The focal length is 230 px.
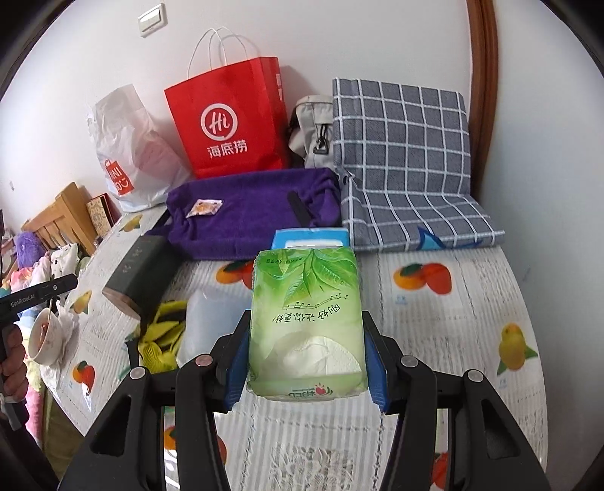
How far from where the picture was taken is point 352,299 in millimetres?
104

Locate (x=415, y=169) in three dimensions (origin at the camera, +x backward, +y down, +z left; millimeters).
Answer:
(-361, -154, -192)

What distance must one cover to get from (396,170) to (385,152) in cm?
3.6

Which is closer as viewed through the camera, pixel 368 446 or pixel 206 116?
pixel 368 446

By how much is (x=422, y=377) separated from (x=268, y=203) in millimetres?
402

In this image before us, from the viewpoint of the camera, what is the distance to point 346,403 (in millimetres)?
191

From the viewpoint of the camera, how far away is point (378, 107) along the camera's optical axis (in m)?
0.33

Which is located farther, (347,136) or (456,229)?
(347,136)

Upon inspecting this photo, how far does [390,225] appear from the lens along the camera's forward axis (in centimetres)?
31.6

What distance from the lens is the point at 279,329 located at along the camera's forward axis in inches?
3.75

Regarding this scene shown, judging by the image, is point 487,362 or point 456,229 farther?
point 456,229

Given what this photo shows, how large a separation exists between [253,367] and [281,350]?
1.5cm

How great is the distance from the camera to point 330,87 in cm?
43.2

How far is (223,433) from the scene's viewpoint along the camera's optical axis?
0.574ft

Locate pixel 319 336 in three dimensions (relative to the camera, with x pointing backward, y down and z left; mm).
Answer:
(-93, 33, -5)

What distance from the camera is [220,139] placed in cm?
42.5

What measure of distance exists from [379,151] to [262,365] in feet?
1.22

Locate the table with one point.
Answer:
(453, 301)
